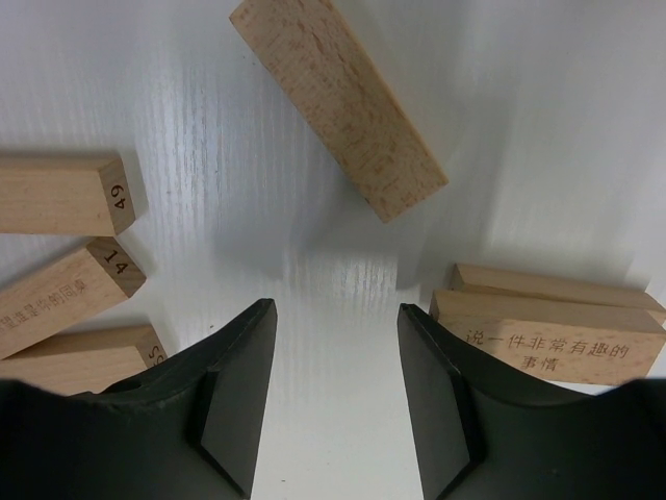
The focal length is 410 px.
side offset from the jaws to the wood block located at 302,39 (centimeters; positive means right) = -0.7
the lettered plank located at 75,364 side relative to gripper (left/right) = left
the wood block located at 302,39 along-axis distance ahead of gripper (centimeters) = 3.5
